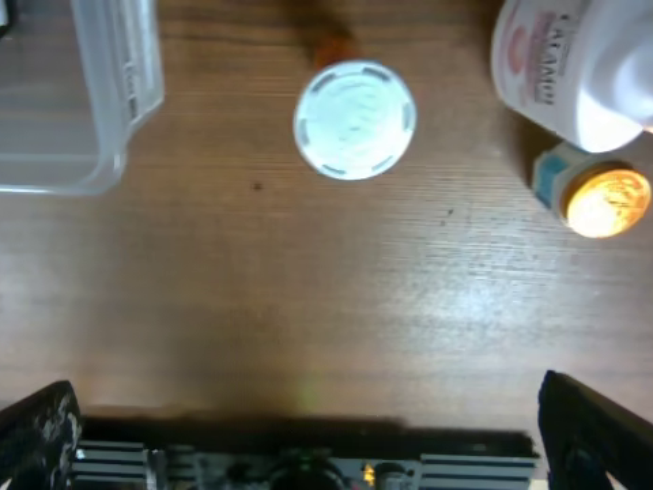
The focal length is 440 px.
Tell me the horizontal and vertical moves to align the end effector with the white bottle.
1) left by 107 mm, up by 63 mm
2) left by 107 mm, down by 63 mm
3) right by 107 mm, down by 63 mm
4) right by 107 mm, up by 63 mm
4)
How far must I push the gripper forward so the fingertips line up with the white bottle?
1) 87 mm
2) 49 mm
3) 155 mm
1)
